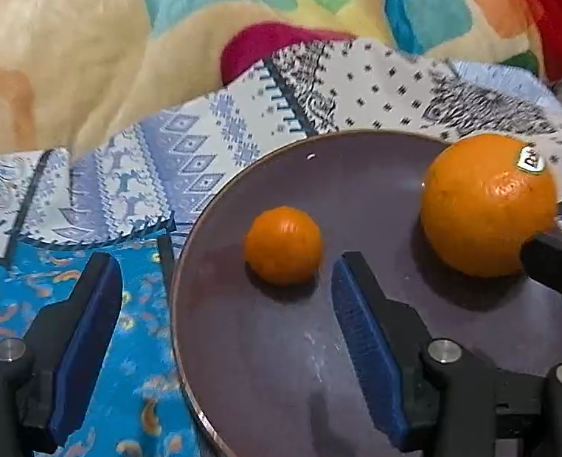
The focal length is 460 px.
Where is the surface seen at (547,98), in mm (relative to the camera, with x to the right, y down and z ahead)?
(317, -134, 449)

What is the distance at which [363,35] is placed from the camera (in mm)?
394

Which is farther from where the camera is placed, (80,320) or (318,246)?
(318,246)

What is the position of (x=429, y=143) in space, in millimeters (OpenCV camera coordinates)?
(82, -44, 236)

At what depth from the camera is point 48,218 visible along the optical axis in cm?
29.9

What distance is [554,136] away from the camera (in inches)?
10.36

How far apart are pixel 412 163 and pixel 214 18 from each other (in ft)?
0.660

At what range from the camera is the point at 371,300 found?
0.096 m

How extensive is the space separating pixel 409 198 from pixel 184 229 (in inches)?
5.78

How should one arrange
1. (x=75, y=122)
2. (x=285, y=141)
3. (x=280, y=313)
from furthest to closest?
(x=75, y=122) → (x=285, y=141) → (x=280, y=313)

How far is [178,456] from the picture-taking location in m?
0.163

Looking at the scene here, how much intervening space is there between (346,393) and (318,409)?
0.013m

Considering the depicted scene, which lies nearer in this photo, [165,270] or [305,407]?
[305,407]

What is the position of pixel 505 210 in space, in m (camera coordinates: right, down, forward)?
(0.092, -0.004, 0.170)

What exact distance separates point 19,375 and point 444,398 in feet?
0.233

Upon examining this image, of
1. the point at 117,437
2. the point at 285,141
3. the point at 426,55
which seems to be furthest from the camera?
the point at 426,55

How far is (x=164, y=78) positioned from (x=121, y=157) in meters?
0.070

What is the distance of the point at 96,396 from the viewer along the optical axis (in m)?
0.172

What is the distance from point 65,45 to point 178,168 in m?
0.163

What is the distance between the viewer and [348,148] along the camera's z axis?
0.238 meters

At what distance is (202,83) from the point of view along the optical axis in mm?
329

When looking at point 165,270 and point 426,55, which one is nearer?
point 165,270

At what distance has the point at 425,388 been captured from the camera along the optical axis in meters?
0.075
